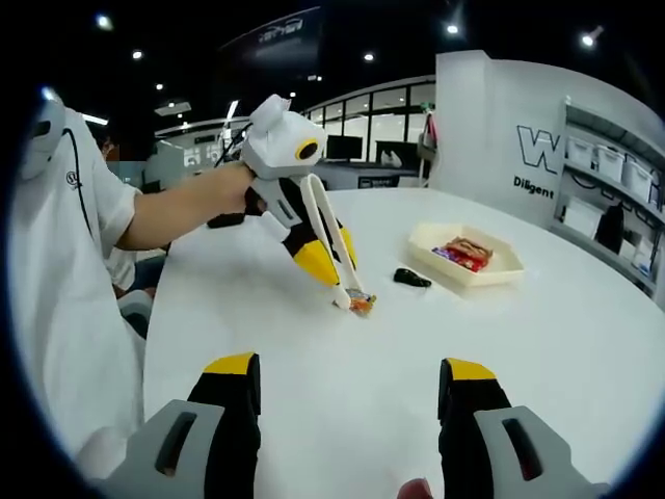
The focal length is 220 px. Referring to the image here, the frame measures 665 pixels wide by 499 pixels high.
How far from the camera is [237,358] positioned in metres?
0.092

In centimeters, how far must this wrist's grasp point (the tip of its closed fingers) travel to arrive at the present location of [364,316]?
9.2

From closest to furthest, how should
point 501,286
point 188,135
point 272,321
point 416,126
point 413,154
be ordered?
1. point 272,321
2. point 501,286
3. point 413,154
4. point 416,126
5. point 188,135

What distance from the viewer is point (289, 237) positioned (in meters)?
0.198

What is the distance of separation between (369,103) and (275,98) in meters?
4.760

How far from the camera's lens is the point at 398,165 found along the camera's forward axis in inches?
95.99

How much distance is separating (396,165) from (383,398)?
8.755 feet

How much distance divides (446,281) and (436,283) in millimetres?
17

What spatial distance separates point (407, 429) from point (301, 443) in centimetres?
7.0

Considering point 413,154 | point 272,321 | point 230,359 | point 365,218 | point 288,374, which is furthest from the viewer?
point 413,154

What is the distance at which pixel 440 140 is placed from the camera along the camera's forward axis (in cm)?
230.5

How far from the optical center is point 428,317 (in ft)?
0.713

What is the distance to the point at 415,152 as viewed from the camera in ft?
8.500

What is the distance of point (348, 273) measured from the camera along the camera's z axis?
23.7 cm

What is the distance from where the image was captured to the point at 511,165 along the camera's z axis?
177.1 centimetres

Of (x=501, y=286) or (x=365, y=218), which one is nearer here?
(x=501, y=286)

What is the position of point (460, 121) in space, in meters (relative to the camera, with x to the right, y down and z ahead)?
(1.398, -1.660, 1.993)

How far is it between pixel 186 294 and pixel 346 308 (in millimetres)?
204

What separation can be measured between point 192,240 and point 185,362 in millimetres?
319

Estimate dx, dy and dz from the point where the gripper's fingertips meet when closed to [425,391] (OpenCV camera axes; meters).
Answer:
(0.051, 0.046, 0.012)

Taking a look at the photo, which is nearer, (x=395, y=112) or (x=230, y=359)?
(x=230, y=359)

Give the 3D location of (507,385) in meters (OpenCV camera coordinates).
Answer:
(0.143, 0.111, 0.129)

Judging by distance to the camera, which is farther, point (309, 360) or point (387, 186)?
point (387, 186)

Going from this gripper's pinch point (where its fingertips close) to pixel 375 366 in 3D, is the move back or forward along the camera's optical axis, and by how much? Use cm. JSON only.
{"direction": "forward", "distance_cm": 3.6}

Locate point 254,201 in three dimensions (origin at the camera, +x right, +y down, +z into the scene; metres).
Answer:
(-0.093, -0.060, 0.209)

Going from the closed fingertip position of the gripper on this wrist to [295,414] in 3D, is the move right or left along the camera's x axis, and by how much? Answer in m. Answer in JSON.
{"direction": "left", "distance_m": 0.045}

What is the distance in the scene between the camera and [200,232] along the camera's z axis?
1.385 ft
